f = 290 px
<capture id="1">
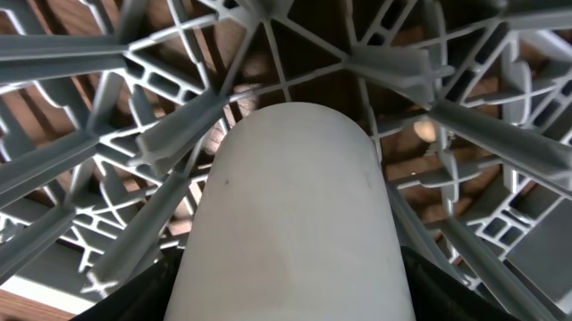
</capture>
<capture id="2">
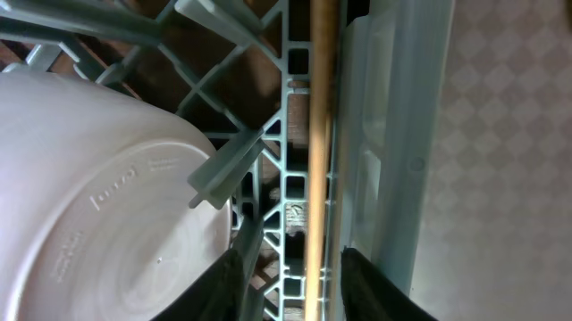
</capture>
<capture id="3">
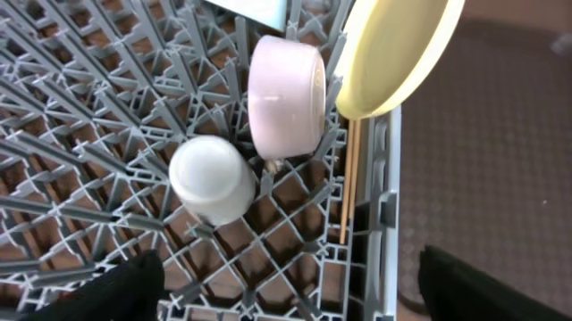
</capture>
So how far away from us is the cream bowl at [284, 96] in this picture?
Approximately 9.3 inches.
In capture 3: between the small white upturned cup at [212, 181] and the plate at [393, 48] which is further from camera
I'd go with the plate.
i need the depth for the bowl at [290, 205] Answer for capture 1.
I'd estimate 2.9 inches.
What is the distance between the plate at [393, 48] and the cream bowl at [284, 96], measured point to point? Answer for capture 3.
About 4.9 inches, straight-line.
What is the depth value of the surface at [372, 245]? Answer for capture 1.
Depth: 2.9 inches.
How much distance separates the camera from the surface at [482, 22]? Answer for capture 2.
Somewhere near 5.7 inches.
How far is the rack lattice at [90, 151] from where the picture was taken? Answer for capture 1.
The rack lattice at [90, 151] sits about 6.1 inches away.
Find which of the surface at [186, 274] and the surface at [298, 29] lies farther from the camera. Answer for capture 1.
The farther one is the surface at [298, 29].
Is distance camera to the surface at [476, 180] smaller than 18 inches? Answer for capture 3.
yes
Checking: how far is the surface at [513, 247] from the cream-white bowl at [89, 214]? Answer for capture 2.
About 8.7 inches apart.
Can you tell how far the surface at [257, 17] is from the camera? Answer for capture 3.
Depth: 11.3 inches.
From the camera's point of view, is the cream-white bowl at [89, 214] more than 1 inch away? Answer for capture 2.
yes
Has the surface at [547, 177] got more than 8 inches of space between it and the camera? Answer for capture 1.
no
